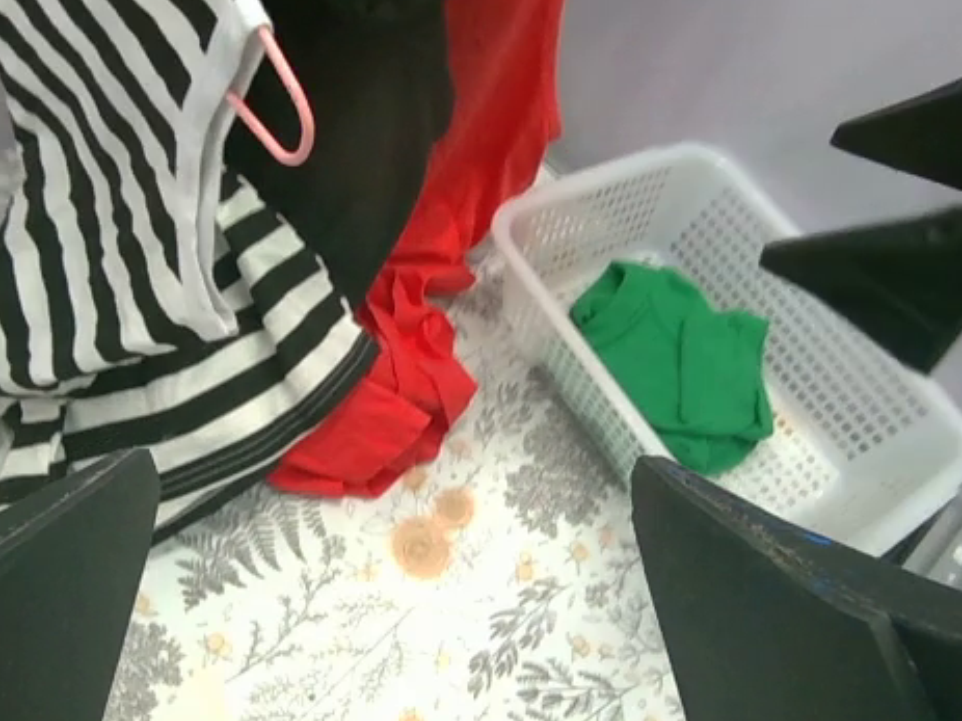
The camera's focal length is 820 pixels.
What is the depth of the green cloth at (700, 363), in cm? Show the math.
Physical span: about 18.1 cm
Edges: (626, 264), (757, 438)
Apparent span = sqrt((757 - 626)^2 + (438 - 264)^2) = 218 px
Distance from the camera = focal length * physical span / apparent span = 820 * 18.1 / 218 = 68.1 cm
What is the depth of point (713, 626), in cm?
11.2
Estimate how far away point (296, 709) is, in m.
0.50
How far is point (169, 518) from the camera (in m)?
0.52
